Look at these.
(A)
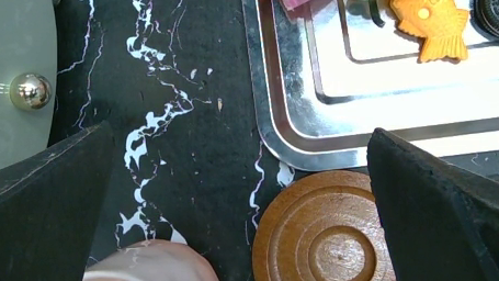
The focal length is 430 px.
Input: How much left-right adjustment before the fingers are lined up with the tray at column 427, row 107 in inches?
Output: Estimate: 4.7 in right.
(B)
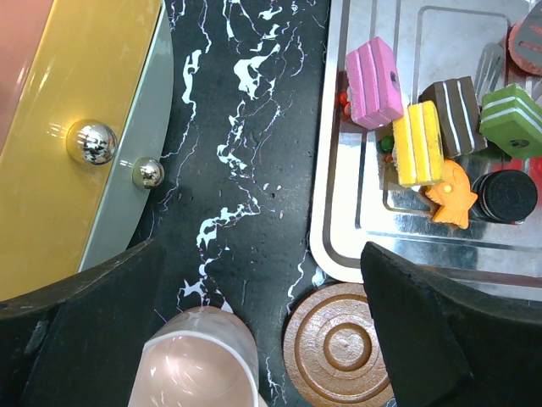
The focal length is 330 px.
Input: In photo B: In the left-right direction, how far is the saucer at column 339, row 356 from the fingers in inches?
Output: Estimate: 2.5 in right.
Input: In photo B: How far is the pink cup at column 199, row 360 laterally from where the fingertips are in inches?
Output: 2.1 in left, roughly.
